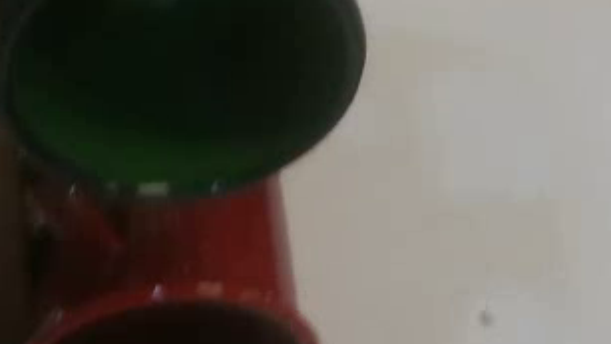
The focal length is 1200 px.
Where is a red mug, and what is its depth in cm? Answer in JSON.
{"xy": [172, 343], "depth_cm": 46.0}
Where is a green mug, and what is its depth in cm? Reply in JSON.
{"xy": [180, 48], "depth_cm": 34.4}
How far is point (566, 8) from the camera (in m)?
0.645
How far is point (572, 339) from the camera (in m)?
0.538
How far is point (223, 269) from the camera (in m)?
0.369
